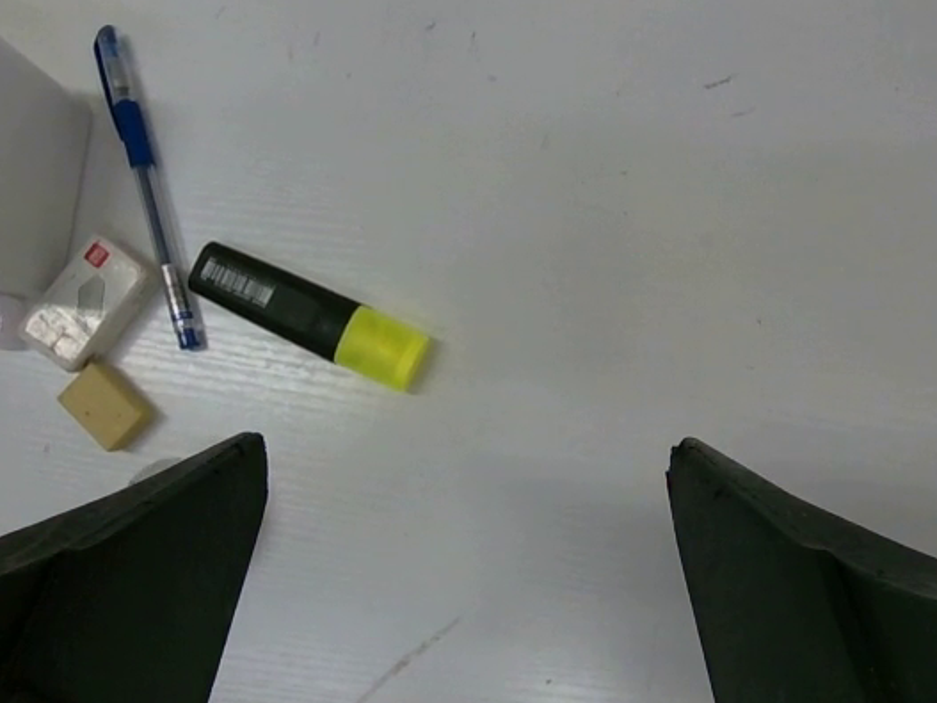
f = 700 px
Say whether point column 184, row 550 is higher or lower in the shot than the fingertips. lower
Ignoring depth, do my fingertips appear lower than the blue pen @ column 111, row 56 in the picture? yes
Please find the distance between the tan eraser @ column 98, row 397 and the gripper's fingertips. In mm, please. 215 millimeters
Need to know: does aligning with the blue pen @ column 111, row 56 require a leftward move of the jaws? yes
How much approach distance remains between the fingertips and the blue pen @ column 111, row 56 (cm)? 21.8 centimeters
